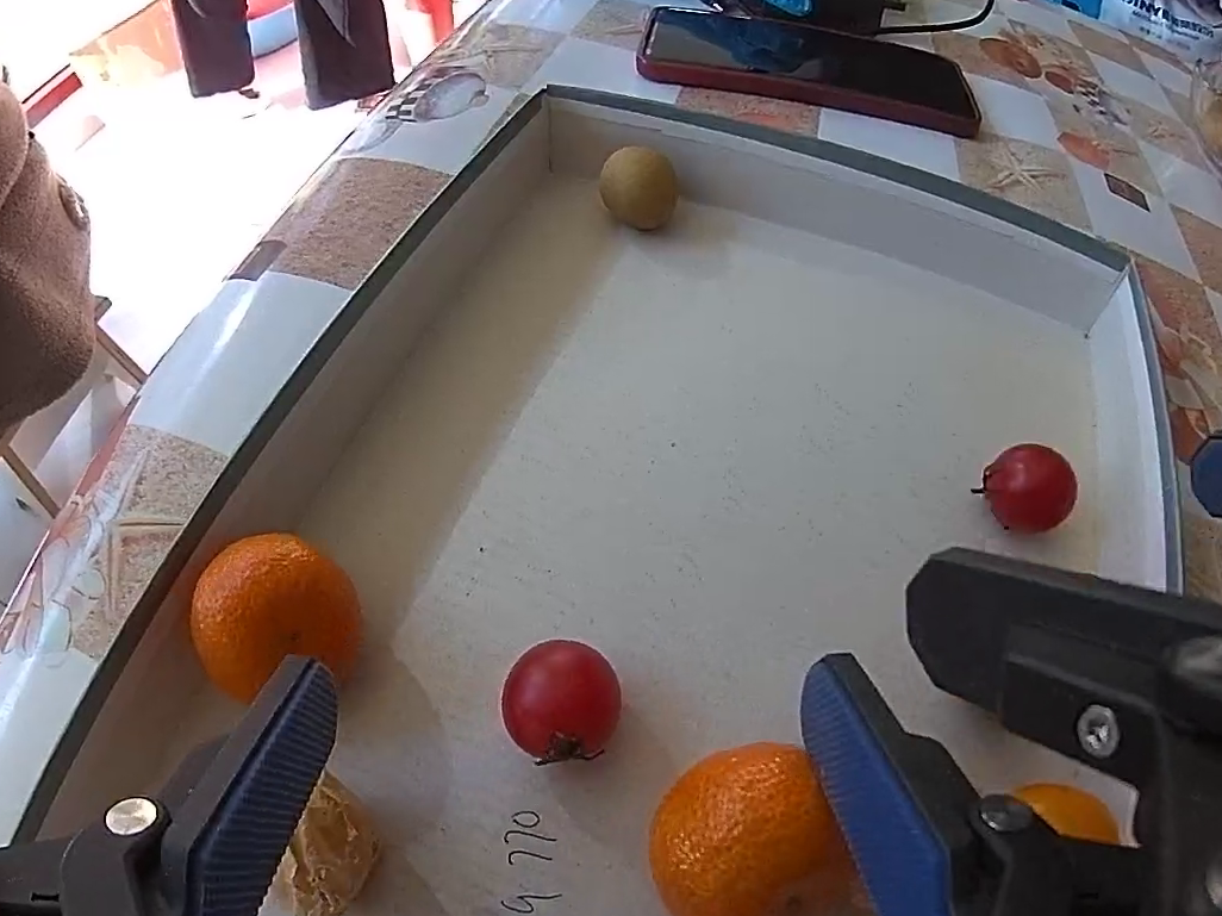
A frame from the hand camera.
Q: To avoid crossing, the arm entering from the image's left edge should take which object, the dark phone or the red tomato at (561,702)? Return JSON.
A: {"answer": "the red tomato"}
Q: If the red tomato at (561,702) drifted to the left in the image and the orange at (747,841) didn't move, would the two get closer horizontally? Return JSON.
A: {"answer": "no"}
Q: By the rule that equal-sized things look smaller with distance, which of two equal-sized objects at these positions would seem smallest, the red tomato at (561,702) or the dark phone? Return JSON.
A: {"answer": "the dark phone"}
Q: Suppose a depth sensor read the orange at (747,841) as exactly as far away as the dark phone, and the reading for the dark phone was accurate. Was the reading for the orange at (747,841) too low or too high? Return JSON.
A: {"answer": "too high"}
